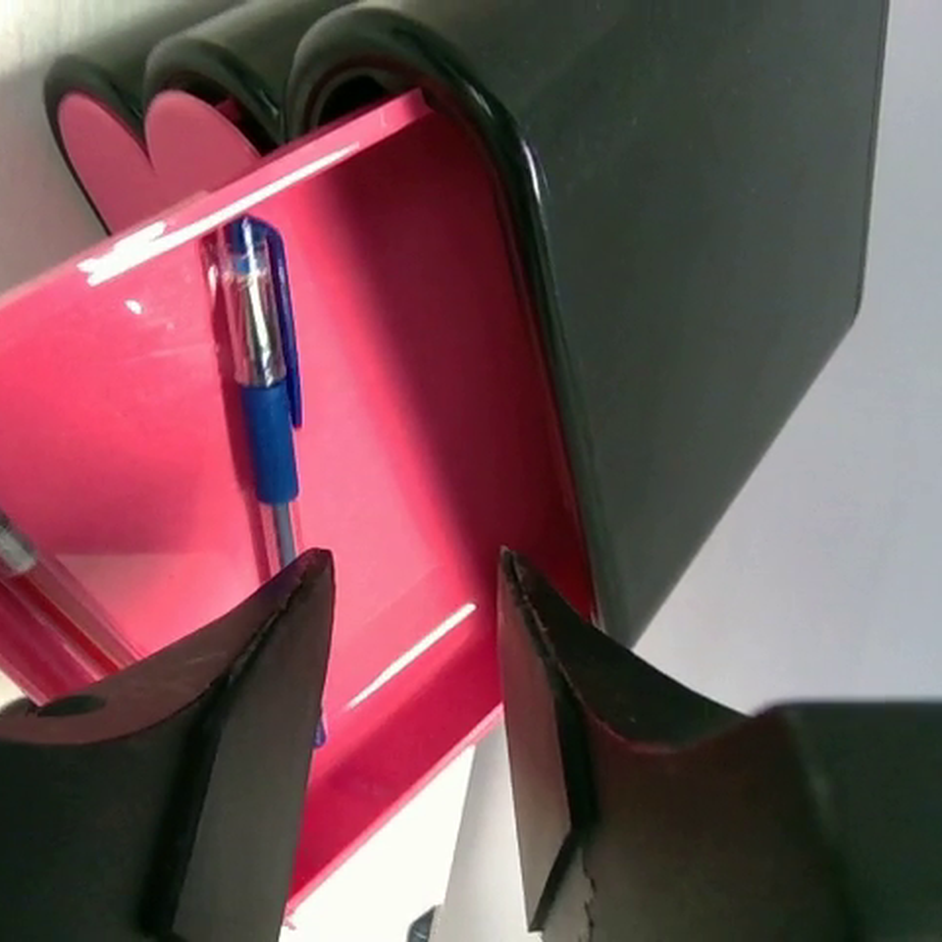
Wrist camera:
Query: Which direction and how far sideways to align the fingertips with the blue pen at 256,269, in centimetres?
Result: 3.0 to the left
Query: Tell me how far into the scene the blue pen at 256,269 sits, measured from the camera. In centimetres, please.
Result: 14.7
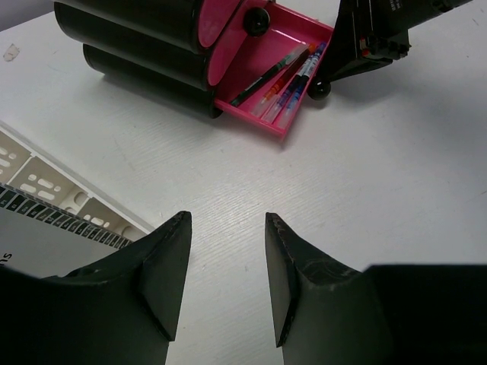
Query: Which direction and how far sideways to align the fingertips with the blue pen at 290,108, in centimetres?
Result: 7.1 to the right
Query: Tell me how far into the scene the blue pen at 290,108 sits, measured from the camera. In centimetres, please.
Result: 38.1
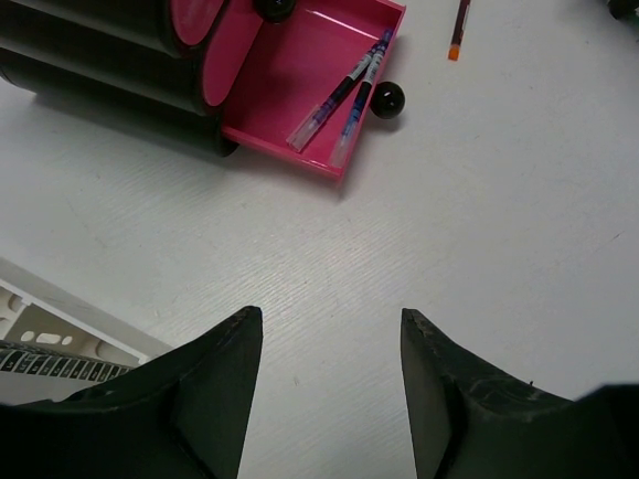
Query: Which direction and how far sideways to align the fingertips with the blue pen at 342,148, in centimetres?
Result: 0.2 to the right
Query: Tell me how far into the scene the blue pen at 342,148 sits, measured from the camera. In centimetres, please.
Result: 36.5
